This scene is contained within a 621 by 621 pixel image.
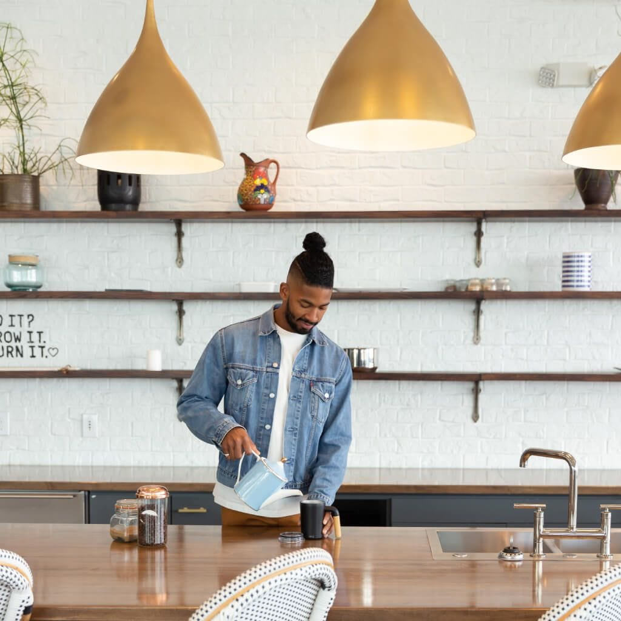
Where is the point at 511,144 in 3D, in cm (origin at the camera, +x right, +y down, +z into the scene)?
(101, -83, 405)

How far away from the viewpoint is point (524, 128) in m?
4.05

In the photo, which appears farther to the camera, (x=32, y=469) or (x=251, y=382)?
(x=32, y=469)

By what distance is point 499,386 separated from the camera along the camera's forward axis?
4.04m

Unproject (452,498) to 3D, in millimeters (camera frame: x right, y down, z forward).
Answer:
(611, 806, 3473)

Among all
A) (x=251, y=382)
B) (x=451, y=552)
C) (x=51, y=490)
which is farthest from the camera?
(x=51, y=490)

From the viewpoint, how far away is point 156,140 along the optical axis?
2.08 m

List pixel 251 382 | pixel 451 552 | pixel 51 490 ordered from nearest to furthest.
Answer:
1. pixel 451 552
2. pixel 251 382
3. pixel 51 490

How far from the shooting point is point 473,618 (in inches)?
65.2

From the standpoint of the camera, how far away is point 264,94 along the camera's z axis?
4086mm

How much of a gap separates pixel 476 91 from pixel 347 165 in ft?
2.45

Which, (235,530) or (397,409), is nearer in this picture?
(235,530)

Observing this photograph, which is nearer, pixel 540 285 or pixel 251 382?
pixel 251 382

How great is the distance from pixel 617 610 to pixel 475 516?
2.07 metres

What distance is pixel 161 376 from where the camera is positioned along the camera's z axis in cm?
388

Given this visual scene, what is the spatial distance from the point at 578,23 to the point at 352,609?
133 inches

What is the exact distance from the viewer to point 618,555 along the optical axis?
2141mm

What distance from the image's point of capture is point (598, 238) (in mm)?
4023

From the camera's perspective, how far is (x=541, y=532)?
213cm

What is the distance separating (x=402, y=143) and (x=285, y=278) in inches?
78.0

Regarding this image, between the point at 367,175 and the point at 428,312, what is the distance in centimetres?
75

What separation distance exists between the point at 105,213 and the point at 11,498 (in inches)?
54.4

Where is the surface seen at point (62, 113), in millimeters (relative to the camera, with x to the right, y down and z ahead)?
(-1258, -1000, 4098)
